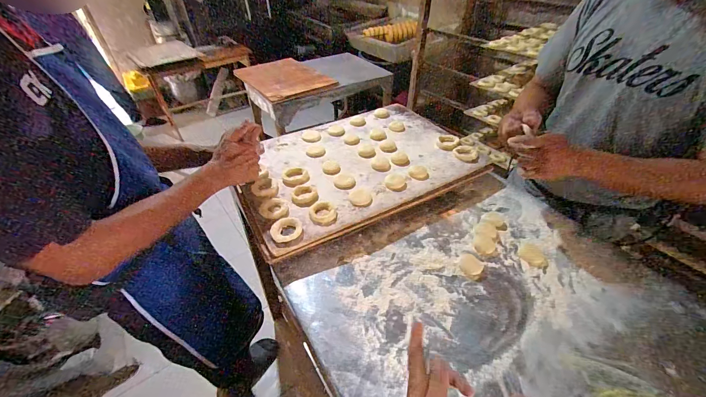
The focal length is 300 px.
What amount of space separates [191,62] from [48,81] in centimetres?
238.8

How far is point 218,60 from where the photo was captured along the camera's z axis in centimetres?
247.9

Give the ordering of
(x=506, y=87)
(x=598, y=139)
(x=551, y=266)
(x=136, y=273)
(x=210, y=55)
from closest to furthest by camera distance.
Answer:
(x=136, y=273) → (x=551, y=266) → (x=598, y=139) → (x=506, y=87) → (x=210, y=55)

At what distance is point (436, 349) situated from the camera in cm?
47.2

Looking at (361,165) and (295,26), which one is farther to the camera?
(295,26)

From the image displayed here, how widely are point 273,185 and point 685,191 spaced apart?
32.66 inches

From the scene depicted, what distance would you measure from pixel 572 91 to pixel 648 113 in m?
0.15

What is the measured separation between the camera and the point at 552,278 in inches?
22.22

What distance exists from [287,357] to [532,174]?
1.12 meters

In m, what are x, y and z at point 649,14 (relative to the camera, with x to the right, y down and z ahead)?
(0.549, -0.340, 0.556)

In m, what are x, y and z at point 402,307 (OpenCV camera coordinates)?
(0.087, 0.191, 0.527)

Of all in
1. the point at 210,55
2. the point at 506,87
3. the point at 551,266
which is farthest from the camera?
the point at 210,55

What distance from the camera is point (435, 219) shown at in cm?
68.1

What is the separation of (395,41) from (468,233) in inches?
70.78

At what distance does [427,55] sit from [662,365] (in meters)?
1.71

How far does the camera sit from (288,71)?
5.713 ft

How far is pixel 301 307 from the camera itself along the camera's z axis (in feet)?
1.70

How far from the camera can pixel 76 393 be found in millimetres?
1075

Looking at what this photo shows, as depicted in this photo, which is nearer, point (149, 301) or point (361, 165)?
point (149, 301)

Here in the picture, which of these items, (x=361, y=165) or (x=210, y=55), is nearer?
(x=361, y=165)

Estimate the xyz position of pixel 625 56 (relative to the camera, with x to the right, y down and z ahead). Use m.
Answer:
(0.531, -0.276, 0.586)

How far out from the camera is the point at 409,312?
520 millimetres

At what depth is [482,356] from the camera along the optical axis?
0.46m
